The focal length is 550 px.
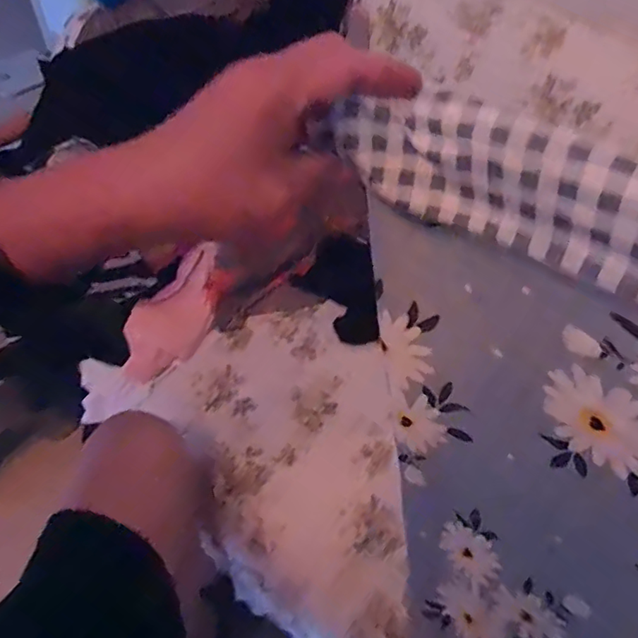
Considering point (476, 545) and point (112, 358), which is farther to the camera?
point (112, 358)

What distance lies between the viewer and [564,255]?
0.893 ft

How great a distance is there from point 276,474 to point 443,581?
0.316 metres

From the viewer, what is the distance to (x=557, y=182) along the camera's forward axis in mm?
256

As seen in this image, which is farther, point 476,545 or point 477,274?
point 476,545

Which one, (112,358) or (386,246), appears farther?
(112,358)

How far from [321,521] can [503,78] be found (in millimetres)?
659

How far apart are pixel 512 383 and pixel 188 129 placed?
260 millimetres

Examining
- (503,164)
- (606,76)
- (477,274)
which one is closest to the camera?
(503,164)

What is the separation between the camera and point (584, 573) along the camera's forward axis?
41.1 centimetres

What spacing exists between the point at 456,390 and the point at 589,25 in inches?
23.97

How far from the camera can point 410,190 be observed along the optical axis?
0.323 metres

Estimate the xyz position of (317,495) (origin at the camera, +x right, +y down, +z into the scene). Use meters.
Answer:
(-0.002, 0.237, 0.777)

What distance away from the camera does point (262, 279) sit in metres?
0.932

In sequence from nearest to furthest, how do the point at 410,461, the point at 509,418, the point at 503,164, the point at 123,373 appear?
the point at 503,164 < the point at 509,418 < the point at 410,461 < the point at 123,373

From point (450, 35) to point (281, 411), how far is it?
2.016ft

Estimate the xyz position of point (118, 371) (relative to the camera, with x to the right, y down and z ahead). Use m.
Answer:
(-0.298, 0.075, 0.840)

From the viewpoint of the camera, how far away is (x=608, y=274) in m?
0.261

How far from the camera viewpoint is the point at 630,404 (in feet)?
1.023

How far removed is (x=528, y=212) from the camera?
277mm

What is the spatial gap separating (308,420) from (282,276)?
0.831ft

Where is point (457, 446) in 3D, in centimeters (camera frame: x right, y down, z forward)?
(10.7, 9.7, 43.3)

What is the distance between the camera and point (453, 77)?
0.798 metres
